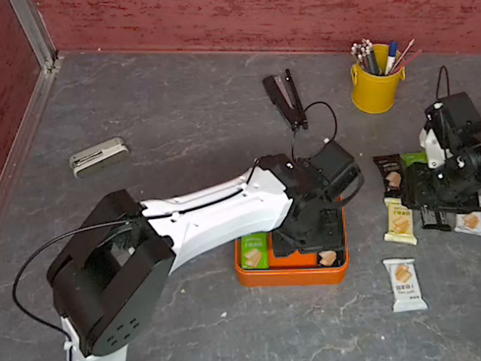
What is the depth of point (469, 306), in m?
0.88
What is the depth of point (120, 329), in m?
0.49
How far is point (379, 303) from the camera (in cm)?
88.1
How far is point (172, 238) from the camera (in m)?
0.50
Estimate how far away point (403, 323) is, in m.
0.86
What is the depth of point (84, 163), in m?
1.03
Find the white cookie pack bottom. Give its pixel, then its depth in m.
(408, 295), 0.876 m
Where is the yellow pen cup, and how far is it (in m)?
(375, 94), 1.109 m
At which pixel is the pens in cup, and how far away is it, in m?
(387, 57), 1.094 m
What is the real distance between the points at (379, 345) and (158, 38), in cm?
79.2
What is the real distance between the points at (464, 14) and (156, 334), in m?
0.89
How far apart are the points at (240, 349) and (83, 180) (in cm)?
43.5
